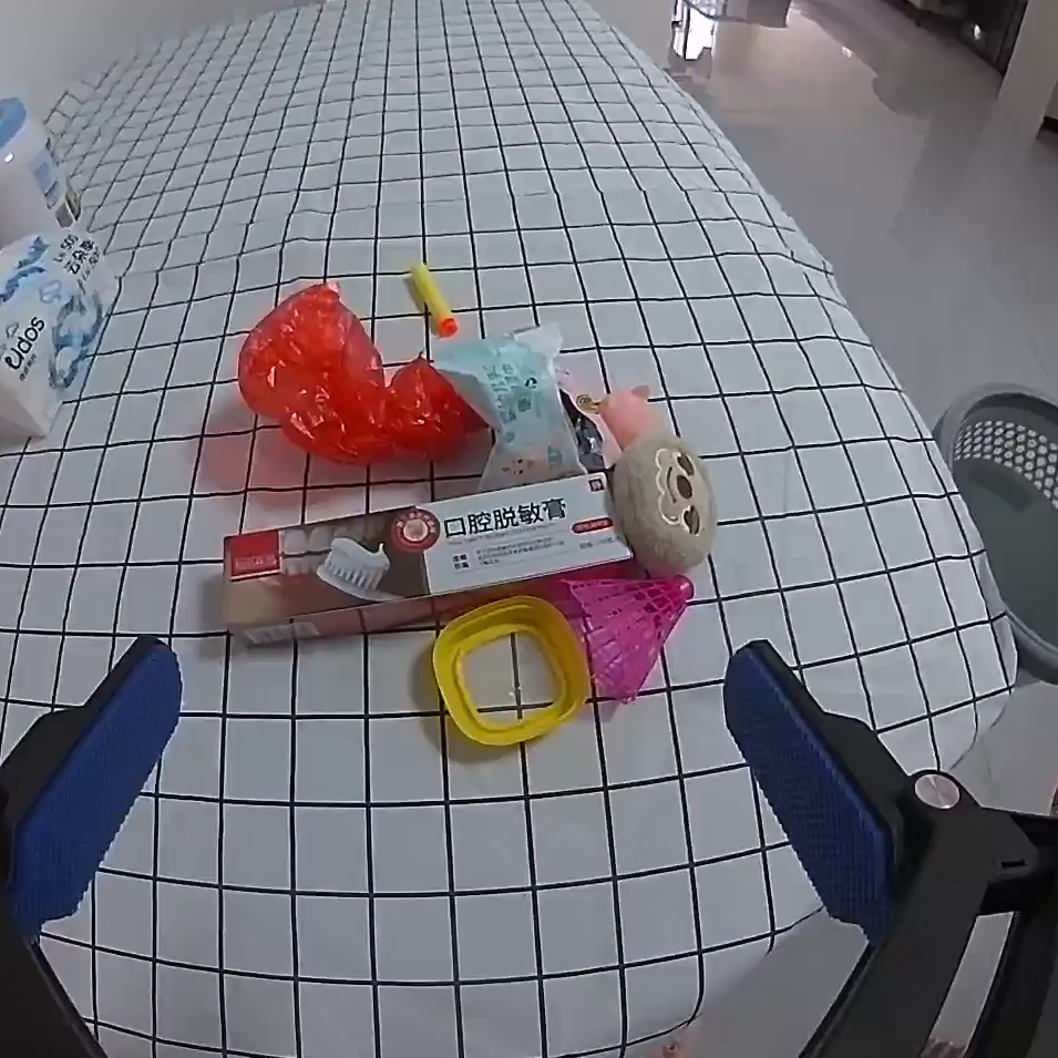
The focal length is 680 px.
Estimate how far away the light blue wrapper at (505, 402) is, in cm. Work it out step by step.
Actual size: about 8.3 cm
Edge pixels: (494, 338), (519, 484)
Size in the image = sqrt((519 - 494)^2 + (484 - 338)^2) = 148 px
Depth = focal length * actual size / size in the image = 680 * 8.3 / 148 = 38.1 cm
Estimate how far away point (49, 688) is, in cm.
34.0
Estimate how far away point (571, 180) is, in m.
0.579
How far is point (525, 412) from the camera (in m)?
0.356
